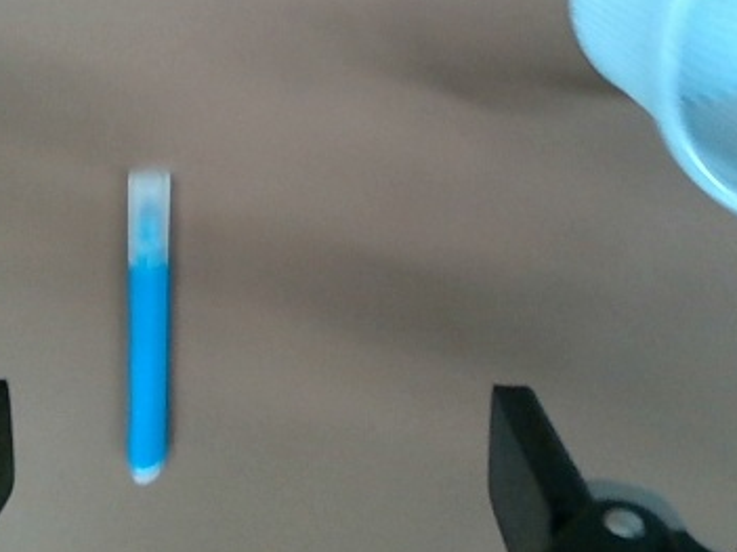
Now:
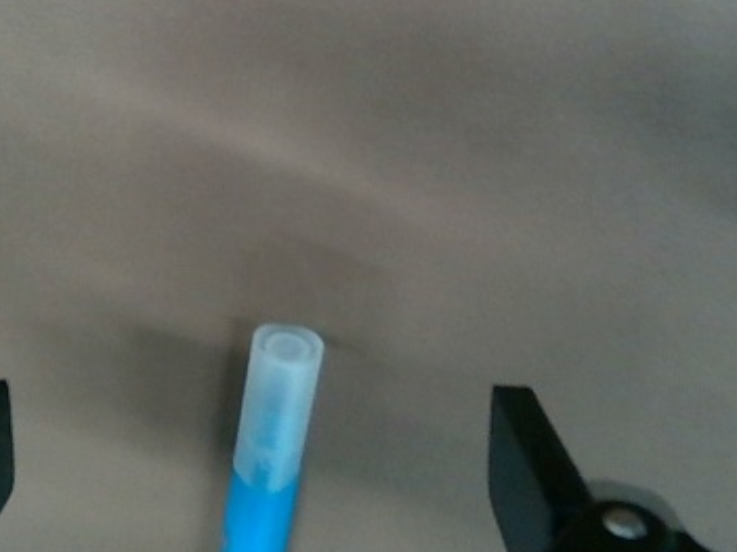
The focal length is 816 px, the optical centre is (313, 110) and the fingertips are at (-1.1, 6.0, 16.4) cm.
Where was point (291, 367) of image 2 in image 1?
[152, 190]
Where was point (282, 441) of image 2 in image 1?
[154, 237]
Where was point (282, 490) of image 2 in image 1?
[159, 270]
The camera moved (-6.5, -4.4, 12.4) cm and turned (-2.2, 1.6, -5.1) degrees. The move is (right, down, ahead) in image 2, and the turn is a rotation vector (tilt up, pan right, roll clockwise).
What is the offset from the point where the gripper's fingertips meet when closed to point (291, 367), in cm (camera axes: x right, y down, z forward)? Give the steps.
In image 1: (152, 190)
Lens distortion: small
Corrected for the turn = (152, 190) rotated by (2.2, -1.6, 5.1) degrees = (124, 143)
Disparity in y = 143 − 367 = -224 px
Pixels from centre = 143 − 110 = 33 px
Depth = (focal length × move down − pixels from centre × move ahead) ÷ disparity = (816 × (-4.4) − 33 × 12.4) ÷ (-224) = (-3590.4 − 409.2) ÷ (-224) = -3999.6 ÷ (-224) = 17.9 cm
Right of the camera = (x − centre x) × depth ÷ focal length = (291 − 313) × 17.9 ÷ 816 = -0.5 cm
Down from the camera = (y − centre y) × depth ÷ focal length = (367 − 110) × 17.9 ÷ 816 = 5.6 cm
From the fingertips = (right, down, depth) − fingertips = (-0.5, 5.6, 17.9) − (-1.1, 6.0, 16.4) = (0.6, -0.4, 1.5) cm
If I closed now, would that point be between the fingertips? no
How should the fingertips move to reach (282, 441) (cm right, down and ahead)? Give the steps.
In image 1: (154, 237)
Lens distortion: small
Corrected for the turn = (154, 237) rotated by (2.2, -1.6, 5.1) degrees = (122, 190)
Disparity in y = 190 − 441 = -251 px
Pixels from centre = 190 − 110 = 80 px
Depth = (focal length × move down − pixels from centre × move ahead) ÷ disparity = (816 × (-4.4) − 80 × 12.4) ÷ (-251) = (-3590.4 − 992) ÷ (-251) = -4582.4 ÷ (-251) = 18.3 cm
Right of the camera = (x − centre x) × depth ÷ focal length = (282 − 313) × 18.3 ÷ 816 = -0.7 cm
Down from the camera = (y − centre y) × depth ÷ focal length = (441 − 110) × 18.3 ÷ 816 = 7.4 cm
From the fingertips = (right, down, depth) − fingertips = (-0.7, 7.4, 18.3) − (-1.1, 6.0, 16.4) = (0.4, 1.4, 1.9) cm
If I closed now, would that point be between the fingertips? no
